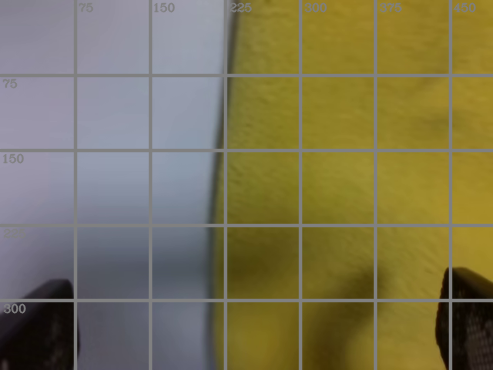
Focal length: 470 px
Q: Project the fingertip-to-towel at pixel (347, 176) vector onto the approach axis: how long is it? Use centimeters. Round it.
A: 4
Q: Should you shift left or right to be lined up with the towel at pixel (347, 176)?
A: right
